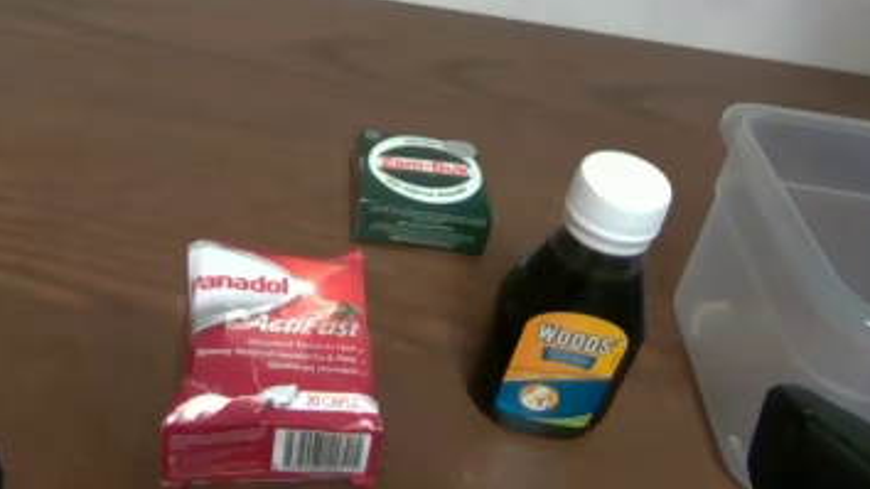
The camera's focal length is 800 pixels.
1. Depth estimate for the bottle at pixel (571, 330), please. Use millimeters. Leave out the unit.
264
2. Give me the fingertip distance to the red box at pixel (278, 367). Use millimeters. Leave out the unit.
170
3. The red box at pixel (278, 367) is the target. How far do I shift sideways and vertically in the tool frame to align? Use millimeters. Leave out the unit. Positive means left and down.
(25, 106)
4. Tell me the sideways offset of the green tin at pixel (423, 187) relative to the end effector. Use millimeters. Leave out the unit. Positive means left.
-32
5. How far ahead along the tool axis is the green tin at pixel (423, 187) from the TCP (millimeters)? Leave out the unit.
256
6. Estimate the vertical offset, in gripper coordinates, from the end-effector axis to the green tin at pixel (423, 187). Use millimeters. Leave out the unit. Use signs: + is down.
108
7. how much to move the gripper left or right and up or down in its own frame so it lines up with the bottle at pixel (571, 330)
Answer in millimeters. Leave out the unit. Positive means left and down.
(-72, 98)
